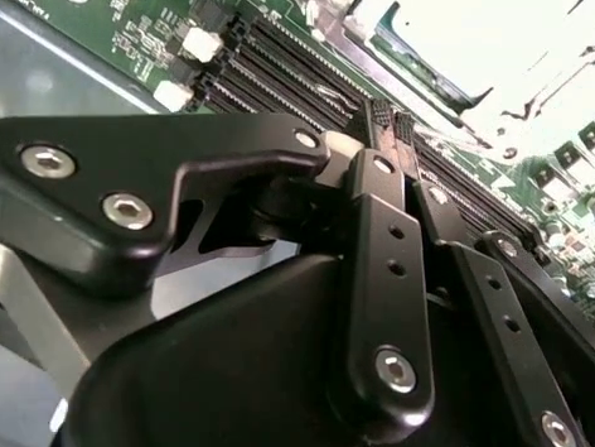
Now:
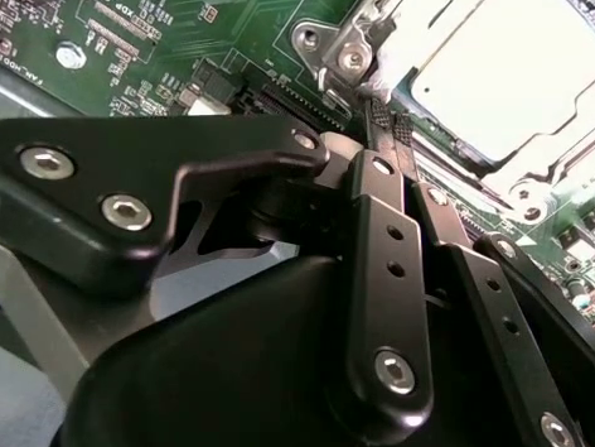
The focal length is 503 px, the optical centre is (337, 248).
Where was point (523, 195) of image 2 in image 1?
[501, 132]
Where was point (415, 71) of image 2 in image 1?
[396, 5]
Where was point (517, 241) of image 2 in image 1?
[497, 183]
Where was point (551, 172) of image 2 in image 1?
[527, 110]
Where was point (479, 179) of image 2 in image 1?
[458, 116]
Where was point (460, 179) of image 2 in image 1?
[440, 116]
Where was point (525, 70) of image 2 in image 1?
[499, 4]
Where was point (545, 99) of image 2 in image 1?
[518, 34]
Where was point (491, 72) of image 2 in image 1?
[467, 7]
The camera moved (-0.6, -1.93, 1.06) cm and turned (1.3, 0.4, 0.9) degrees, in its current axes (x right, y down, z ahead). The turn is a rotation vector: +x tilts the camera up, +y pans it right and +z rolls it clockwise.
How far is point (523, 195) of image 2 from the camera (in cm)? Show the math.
Match in image 1: (501, 132)
Lens distortion: small
With the camera's turn undone = (501, 132) rotated by (-1.3, -0.4, -0.9) degrees = (495, 142)
Parallax in y = 142 - 195 = -53 px
Pixels from centre = 142 - 248 = -106 px
Depth = (focal length * move down - pixels from centre * move ahead) / parallax = (503 * (-1.93) - (-106) * 1.06) / (-53) = (-970.79 - (-112.36)) / (-53) = -858.43 / (-53) = 16.2 cm
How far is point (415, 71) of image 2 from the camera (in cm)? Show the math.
Match in image 1: (396, 5)
Lens distortion: small
With the camera's turn undone = (396, 5) rotated by (-1.3, -0.4, -0.9) degrees = (388, 18)
Parallax in y = 18 - 71 = -53 px
Pixels from centre = 18 - 248 = -230 px
Depth = (focal length * move down - pixels from centre * move ahead) / parallax = (503 * (-1.93) - (-230) * 1.06) / (-53) = (-970.79 - (-243.8)) / (-53) = -726.99 / (-53) = 13.7 cm
